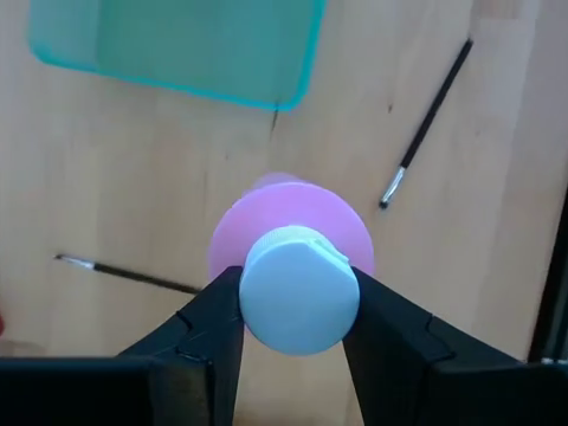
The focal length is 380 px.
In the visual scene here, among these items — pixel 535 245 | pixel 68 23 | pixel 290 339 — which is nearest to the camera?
pixel 290 339

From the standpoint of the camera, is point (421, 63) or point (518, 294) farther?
point (518, 294)

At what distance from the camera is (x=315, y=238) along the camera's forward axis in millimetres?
89

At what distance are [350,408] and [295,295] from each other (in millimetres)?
307

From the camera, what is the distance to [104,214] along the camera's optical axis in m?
0.32

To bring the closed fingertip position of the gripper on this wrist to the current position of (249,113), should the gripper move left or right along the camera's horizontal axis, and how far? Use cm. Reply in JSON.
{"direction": "left", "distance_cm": 3.0}

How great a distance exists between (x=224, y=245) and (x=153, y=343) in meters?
0.05

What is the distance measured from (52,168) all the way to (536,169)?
1.295ft

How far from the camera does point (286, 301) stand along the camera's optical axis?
0.09m

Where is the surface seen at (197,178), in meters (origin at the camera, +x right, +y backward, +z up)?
(-0.073, -0.313, 0.029)

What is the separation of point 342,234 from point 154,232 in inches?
9.68

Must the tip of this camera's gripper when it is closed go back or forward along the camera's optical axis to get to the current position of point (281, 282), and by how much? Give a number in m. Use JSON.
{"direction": "back", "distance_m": 0.026}

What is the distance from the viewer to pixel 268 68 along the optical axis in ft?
0.99

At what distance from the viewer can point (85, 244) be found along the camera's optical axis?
321 mm

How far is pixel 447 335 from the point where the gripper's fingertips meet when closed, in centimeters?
4.9

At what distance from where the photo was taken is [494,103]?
30.6cm

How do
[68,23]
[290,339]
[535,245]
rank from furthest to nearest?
[535,245] → [68,23] → [290,339]

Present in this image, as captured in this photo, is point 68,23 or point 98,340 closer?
point 68,23

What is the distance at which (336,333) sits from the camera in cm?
8.7

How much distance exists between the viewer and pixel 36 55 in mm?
294

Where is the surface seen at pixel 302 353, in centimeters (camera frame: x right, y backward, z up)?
(0.4, -8.7, -3.2)

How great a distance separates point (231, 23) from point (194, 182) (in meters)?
0.13

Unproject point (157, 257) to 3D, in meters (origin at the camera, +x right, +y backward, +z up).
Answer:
(-0.109, -0.323, -0.038)

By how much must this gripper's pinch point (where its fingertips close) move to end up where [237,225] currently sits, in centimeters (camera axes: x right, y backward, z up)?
(-1.5, 0.0, 1.7)

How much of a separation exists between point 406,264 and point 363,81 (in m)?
0.15

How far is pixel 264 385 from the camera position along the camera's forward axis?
339mm

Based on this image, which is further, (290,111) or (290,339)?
(290,111)
